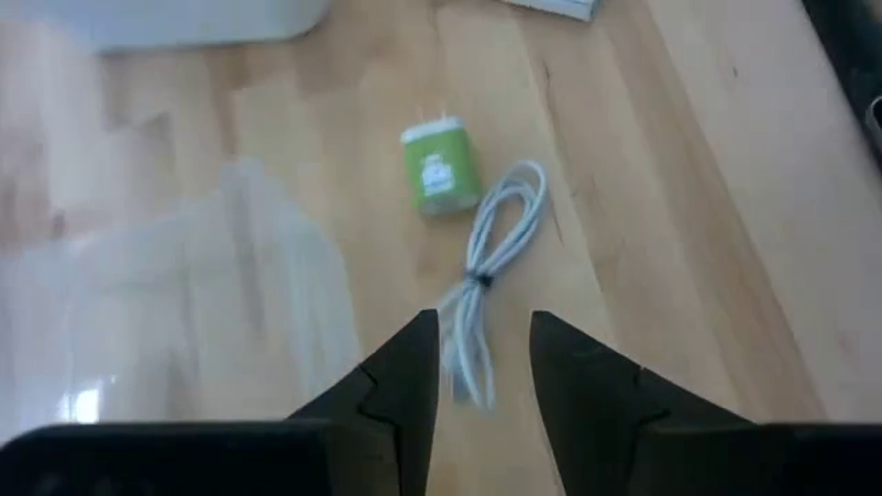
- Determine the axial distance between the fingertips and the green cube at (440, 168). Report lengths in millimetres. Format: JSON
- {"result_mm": 116}
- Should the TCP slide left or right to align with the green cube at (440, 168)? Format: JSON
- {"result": "left"}
